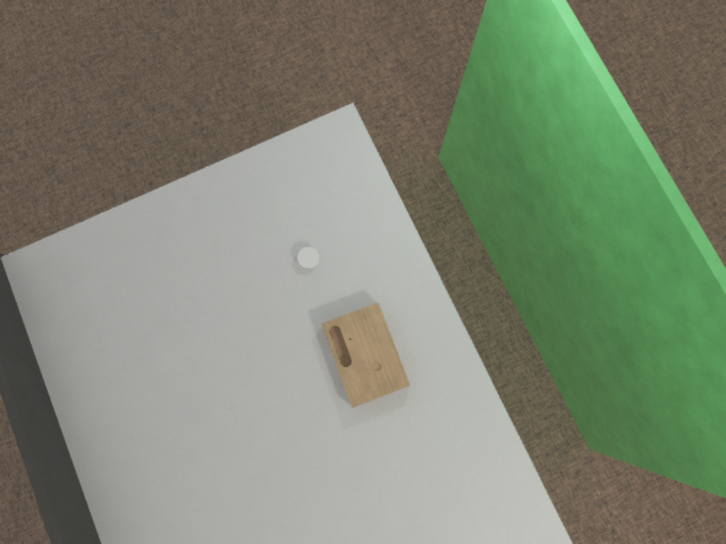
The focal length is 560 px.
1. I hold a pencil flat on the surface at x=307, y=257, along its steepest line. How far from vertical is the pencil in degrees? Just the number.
90
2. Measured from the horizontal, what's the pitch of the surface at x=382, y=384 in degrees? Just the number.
0
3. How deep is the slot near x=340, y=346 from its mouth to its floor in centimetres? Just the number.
2.3
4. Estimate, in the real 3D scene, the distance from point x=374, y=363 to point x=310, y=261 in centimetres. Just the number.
24.8
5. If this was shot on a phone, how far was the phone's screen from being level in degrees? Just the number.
10
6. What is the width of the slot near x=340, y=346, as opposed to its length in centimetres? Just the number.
2.3
